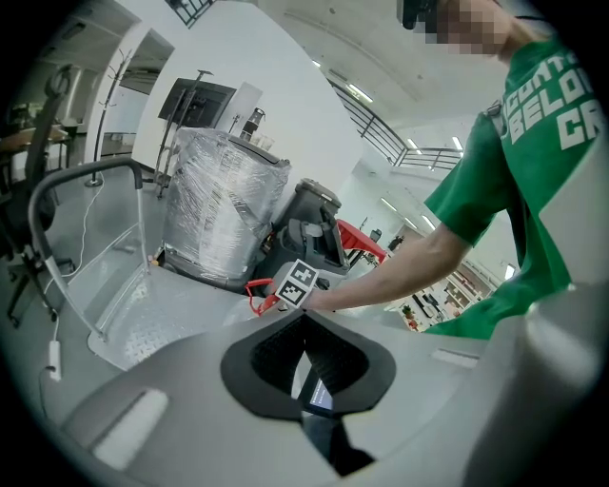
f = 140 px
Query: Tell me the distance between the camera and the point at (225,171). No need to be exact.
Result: around 628 mm
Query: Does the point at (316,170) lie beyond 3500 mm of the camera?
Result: no
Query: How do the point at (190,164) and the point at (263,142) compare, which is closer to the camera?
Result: the point at (190,164)
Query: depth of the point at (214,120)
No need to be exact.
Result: around 1308 mm
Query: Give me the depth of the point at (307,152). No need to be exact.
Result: around 1961 mm
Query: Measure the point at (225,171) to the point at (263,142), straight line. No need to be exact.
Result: around 363 mm
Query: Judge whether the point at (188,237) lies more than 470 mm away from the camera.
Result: yes
